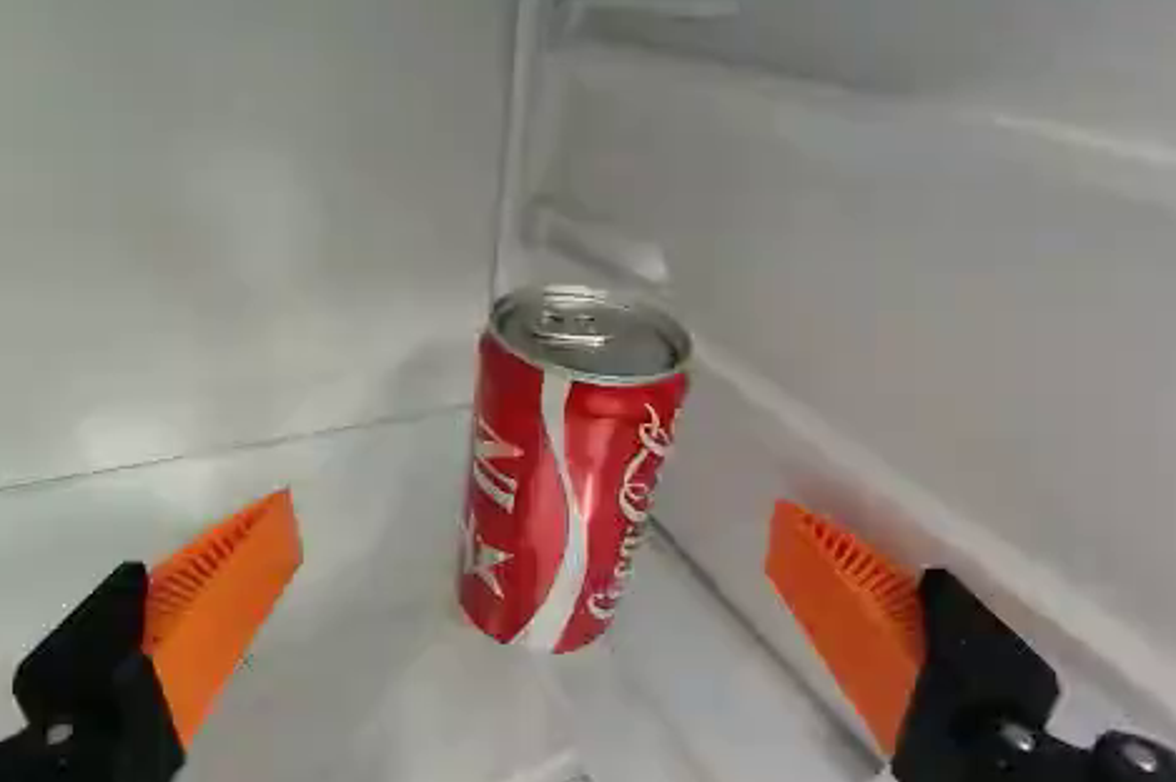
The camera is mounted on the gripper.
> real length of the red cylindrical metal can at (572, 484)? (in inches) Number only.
4
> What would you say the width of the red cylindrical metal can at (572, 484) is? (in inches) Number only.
2
